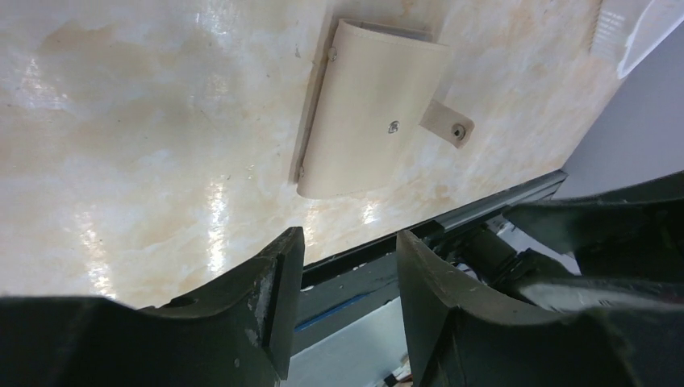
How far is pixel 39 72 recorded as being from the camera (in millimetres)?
116

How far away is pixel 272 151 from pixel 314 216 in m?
0.078

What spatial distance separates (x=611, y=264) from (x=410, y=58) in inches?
6.69

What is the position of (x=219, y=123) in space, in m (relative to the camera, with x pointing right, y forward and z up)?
(-0.062, 0.168, 0.034)

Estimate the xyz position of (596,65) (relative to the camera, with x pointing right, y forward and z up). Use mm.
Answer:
(301, 417, 155)

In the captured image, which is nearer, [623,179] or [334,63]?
[334,63]

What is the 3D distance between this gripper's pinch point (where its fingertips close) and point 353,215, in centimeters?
14.4

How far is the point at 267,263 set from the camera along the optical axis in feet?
0.329

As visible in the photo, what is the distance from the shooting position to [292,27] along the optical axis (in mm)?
160

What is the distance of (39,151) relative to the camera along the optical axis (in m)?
0.130

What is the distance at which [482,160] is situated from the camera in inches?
15.17

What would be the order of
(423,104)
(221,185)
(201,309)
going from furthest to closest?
(423,104) > (221,185) > (201,309)

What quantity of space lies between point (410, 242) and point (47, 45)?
0.137m

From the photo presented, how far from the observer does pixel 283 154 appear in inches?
8.04

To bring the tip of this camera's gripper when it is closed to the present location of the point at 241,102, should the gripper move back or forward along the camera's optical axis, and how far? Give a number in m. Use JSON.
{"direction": "forward", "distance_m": 0.019}

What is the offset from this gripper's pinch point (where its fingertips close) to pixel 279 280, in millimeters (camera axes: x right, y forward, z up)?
(-19, -54, -5)

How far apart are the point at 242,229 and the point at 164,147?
79 mm

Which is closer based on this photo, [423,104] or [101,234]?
[101,234]

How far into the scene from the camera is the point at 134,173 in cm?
15.7

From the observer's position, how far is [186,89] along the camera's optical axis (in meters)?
0.148

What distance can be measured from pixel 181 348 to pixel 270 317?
0.039 meters

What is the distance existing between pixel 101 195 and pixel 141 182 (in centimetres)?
1.7

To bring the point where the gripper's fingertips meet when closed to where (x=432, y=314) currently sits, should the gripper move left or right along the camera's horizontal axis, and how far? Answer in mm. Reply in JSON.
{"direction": "right", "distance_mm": 20}

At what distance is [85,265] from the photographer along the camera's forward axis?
0.560ft

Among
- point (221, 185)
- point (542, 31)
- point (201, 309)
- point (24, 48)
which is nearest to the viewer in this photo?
point (201, 309)

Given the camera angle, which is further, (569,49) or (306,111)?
(569,49)

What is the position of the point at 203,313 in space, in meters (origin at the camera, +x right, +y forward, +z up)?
(-0.026, 0.061, -0.021)
